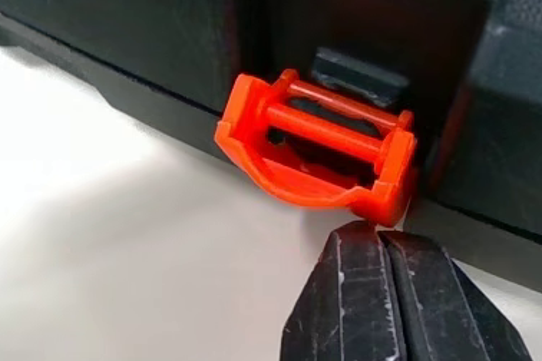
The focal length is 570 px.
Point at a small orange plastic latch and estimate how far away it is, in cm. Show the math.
Pixel: (264, 132)
Endpoints: (298, 204), (338, 95)
Apparent span = sqrt((338 - 298)**2 + (204 - 95)**2) = 116 px
Real span ~ 1.7 cm
Depth = focal length * real span / apparent span = 570 * 1.7 / 116 = 8.4 cm
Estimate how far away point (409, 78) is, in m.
0.08
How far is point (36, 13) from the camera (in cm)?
10.1
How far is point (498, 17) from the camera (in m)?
0.07
